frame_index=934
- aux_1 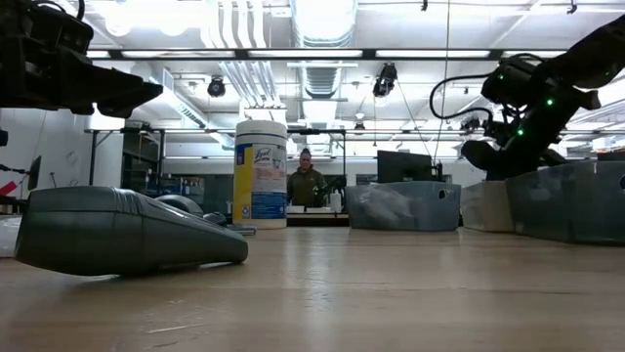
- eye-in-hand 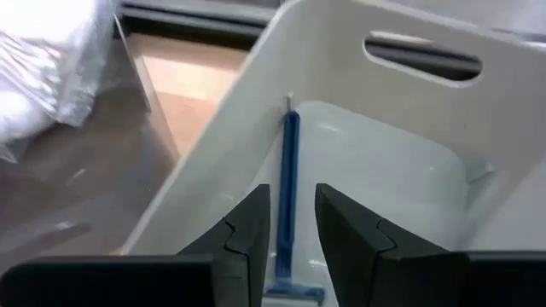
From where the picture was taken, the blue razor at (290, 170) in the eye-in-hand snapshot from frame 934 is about 17.4 cm away.
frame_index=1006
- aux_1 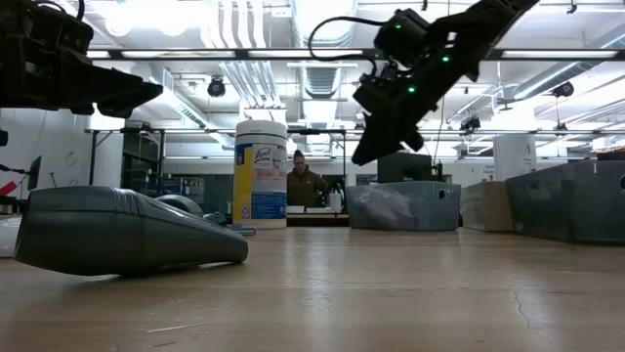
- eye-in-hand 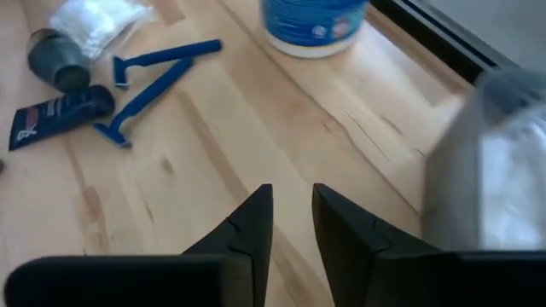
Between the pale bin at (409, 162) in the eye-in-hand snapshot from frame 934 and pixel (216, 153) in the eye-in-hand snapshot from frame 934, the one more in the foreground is pixel (216, 153) in the eye-in-hand snapshot from frame 934.
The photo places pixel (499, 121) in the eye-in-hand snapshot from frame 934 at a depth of 14.3 cm.
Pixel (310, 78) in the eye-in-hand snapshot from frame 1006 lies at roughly 27.3 cm from the camera.
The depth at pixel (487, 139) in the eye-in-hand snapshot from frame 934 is 15.5 cm.
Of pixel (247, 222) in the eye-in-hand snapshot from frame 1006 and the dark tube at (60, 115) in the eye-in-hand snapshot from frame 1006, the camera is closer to pixel (247, 222) in the eye-in-hand snapshot from frame 1006.
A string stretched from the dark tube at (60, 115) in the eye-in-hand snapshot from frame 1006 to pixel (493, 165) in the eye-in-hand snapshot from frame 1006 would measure 33.6 cm.
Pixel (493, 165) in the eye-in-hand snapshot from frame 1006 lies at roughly 16.7 cm from the camera.
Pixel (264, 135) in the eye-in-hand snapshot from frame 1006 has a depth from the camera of 24.8 cm.
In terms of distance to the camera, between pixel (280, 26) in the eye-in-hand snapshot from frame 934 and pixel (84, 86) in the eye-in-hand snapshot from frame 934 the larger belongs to pixel (84, 86) in the eye-in-hand snapshot from frame 934.
